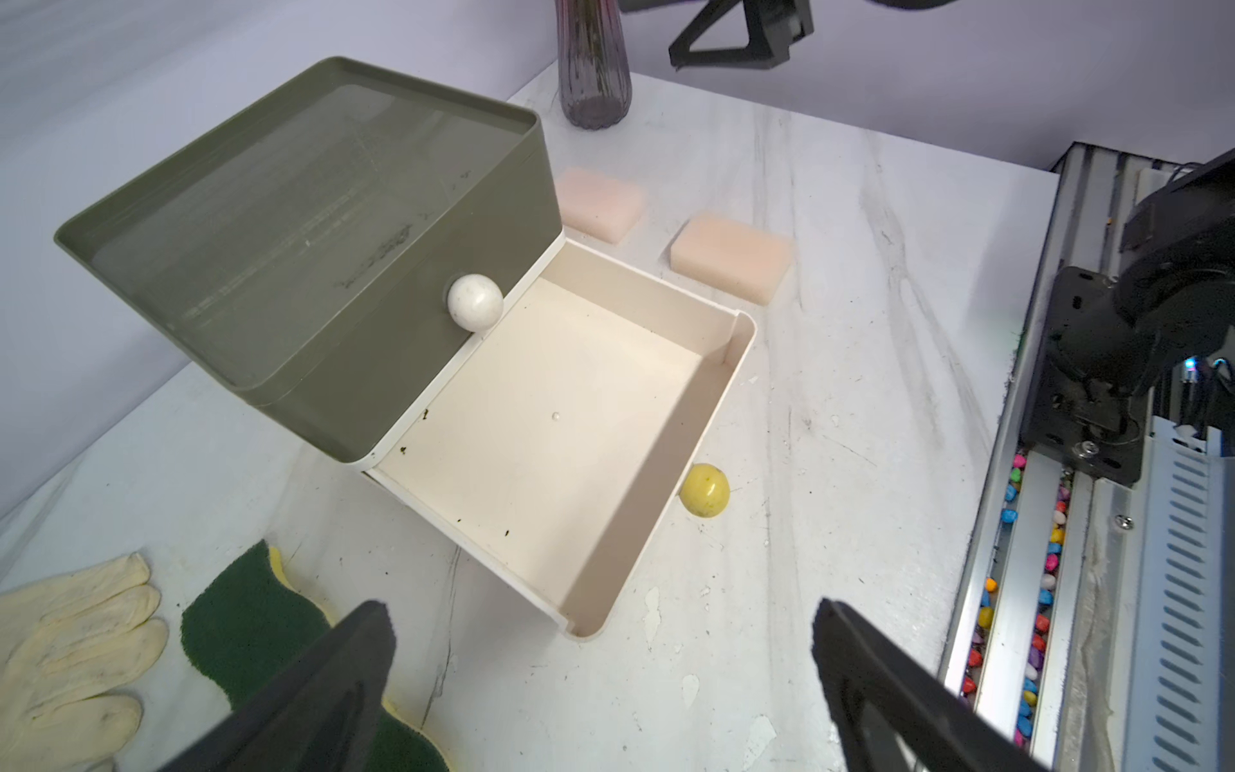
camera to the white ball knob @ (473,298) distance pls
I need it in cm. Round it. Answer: 23 centimeters
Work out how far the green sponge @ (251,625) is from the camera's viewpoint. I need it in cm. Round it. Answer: 31 centimeters
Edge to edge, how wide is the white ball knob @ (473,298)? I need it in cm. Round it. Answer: 3 centimeters
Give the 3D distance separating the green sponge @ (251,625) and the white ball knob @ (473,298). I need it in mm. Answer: 288 millimeters
